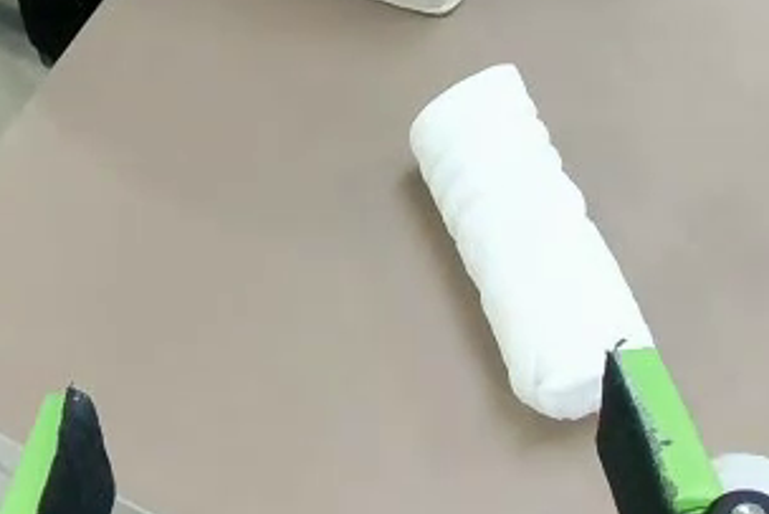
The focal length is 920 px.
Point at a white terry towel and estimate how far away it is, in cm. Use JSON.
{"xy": [557, 305], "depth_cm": 49.0}
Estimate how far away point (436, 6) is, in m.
0.704
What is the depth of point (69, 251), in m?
0.614
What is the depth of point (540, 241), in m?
0.513
